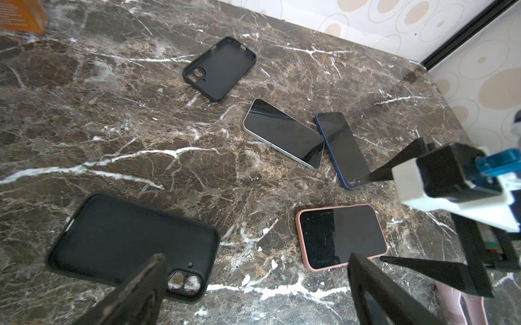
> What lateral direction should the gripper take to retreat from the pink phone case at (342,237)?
left
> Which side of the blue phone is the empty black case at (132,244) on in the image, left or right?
left
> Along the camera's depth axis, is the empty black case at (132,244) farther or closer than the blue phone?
closer
